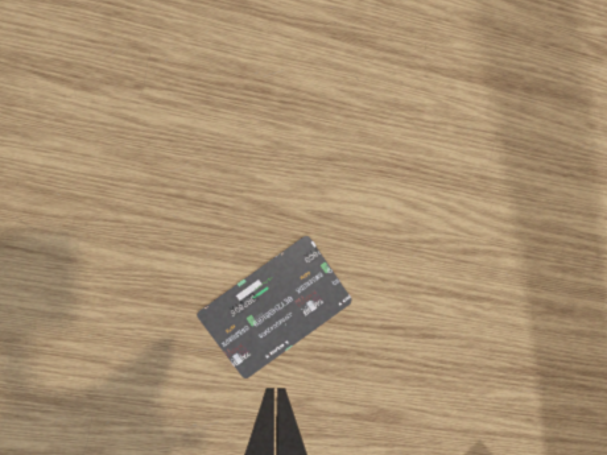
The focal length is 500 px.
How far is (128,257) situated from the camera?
29.6cm

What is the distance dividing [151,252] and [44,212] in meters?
0.065

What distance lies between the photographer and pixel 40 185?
0.929ft

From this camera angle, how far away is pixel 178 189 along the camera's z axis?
29.9cm

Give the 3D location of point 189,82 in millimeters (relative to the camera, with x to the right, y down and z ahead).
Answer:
(-67, -85, 295)

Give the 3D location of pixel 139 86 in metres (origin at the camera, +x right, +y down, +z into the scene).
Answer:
(-0.096, -0.082, 0.290)

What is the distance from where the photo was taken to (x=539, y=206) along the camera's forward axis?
1.138 ft

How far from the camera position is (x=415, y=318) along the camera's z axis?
13.23 inches

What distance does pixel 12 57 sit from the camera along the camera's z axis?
275 mm

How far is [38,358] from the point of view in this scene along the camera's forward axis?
29.1 centimetres

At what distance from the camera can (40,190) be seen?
11.16 inches
